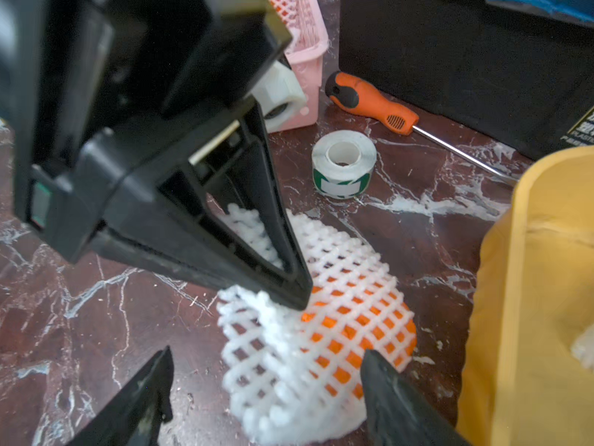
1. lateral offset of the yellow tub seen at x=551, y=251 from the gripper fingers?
Close to 7.9 in to the right.
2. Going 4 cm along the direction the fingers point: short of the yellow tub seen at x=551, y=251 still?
Yes.
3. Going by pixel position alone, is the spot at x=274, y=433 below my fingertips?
Yes.
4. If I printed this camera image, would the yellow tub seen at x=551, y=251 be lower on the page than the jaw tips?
No.
